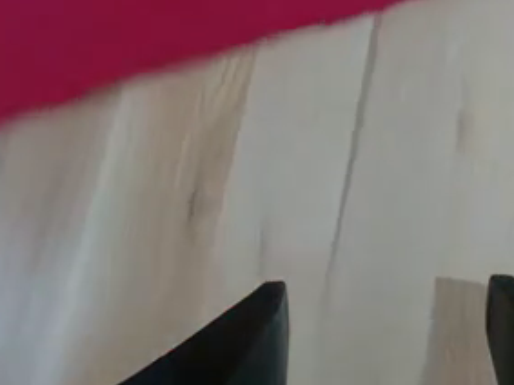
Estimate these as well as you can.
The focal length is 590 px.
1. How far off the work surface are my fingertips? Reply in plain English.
To bring its tips level with the work surface, the hand must descend 11.4 centimeters.
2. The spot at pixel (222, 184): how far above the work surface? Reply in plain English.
The spot at pixel (222, 184) is 0.0 centimeters above the work surface.
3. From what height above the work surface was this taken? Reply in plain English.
The camera is 21.9 centimeters above the work surface.
